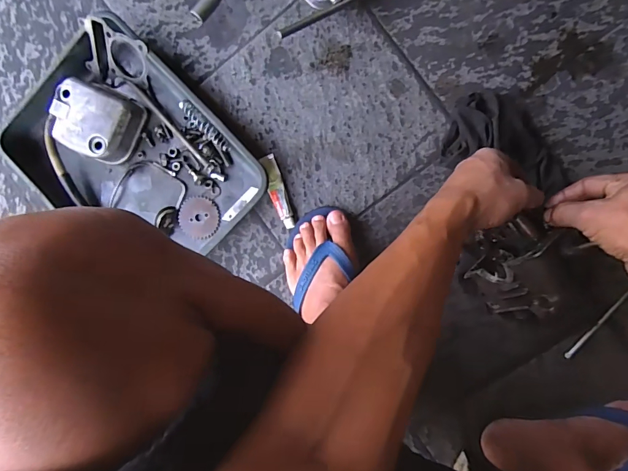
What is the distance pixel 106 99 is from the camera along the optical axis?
542mm

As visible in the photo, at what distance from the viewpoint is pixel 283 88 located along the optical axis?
0.56 meters

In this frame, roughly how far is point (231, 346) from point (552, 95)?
527 mm

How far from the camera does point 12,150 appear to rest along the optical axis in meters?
0.56

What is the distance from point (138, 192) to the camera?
0.60 meters

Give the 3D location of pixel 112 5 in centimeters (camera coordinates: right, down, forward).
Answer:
(-30.6, -34.9, 58.7)

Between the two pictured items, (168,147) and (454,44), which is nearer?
(454,44)

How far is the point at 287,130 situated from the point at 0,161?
47.9 cm

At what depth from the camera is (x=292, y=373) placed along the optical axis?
0.796ft

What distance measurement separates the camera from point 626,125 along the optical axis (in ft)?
1.65

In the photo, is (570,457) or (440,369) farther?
(440,369)

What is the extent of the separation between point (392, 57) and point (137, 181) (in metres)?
0.42

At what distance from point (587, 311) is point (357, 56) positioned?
46.2cm

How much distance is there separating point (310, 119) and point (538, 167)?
31.3cm

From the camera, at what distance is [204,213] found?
0.58 meters

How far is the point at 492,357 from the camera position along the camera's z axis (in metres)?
0.55

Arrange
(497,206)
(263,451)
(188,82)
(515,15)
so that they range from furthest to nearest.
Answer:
(188,82), (515,15), (497,206), (263,451)

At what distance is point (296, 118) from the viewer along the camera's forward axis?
1.842 ft

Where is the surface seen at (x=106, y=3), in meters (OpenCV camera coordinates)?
(-0.315, -0.353, 0.587)

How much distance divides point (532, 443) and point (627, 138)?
0.40 metres

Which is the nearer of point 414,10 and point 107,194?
point 414,10

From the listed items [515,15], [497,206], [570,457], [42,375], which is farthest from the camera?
[515,15]

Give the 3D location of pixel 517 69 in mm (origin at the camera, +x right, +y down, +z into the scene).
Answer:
(269, -220, 516)
